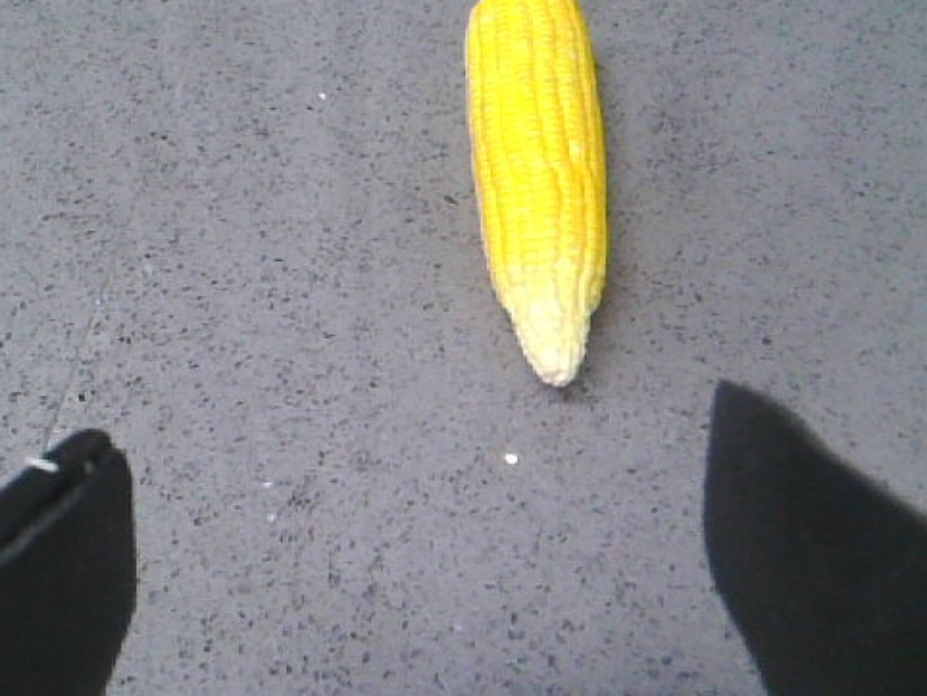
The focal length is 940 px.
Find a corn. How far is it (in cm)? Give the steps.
Location: (535, 114)
Endpoints: (476, 187), (605, 177)
Span in pixels = √((605 − 476)² + (187 − 177)²) = 129 px
Physical span ≈ 4.5 cm
Distance = focal length × physical span ÷ span in pixels = 940 × 4.5 ÷ 129 = 32.8 cm
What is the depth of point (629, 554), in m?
0.28
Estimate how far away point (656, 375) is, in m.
0.32
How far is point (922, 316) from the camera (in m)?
0.34
